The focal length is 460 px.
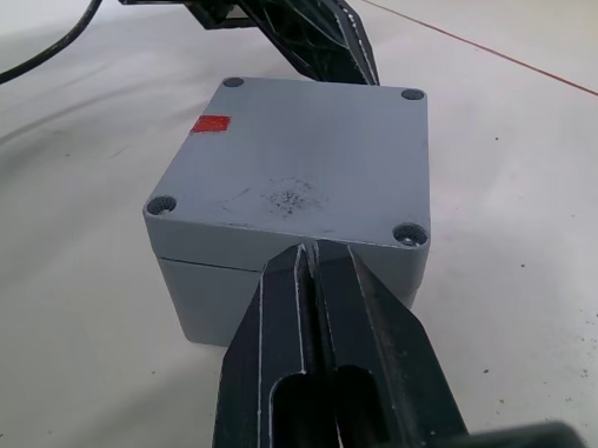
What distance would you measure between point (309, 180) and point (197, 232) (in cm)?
3.2

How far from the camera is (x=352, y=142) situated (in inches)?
5.12

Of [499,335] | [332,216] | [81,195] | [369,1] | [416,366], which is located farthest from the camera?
[369,1]

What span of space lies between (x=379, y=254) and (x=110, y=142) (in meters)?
0.164

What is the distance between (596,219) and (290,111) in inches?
5.39

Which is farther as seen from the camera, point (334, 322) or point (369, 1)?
point (369, 1)

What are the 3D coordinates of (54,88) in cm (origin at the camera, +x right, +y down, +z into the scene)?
(-13.2, -7.3, 24.4)

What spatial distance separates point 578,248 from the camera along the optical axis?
6.96 inches

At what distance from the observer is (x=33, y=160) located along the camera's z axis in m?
0.205

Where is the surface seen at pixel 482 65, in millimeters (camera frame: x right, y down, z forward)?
(111, -96, 285)

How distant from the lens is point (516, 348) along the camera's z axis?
5.62 inches

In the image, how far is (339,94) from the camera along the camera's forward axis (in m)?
0.146

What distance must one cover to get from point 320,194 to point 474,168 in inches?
4.61

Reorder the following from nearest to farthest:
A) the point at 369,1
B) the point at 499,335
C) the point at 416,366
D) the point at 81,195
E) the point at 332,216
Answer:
the point at 416,366
the point at 332,216
the point at 499,335
the point at 81,195
the point at 369,1

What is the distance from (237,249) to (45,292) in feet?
0.281

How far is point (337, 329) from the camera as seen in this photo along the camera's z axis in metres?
0.070

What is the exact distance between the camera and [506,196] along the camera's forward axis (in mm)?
195

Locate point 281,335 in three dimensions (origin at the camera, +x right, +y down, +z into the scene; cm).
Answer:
(-0.3, 1.8, 7.2)

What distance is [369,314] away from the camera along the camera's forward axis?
0.072 meters

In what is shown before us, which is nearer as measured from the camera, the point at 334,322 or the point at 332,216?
the point at 334,322

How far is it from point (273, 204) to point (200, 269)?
0.025 m

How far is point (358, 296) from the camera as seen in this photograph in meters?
0.079

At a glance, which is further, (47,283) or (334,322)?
(47,283)
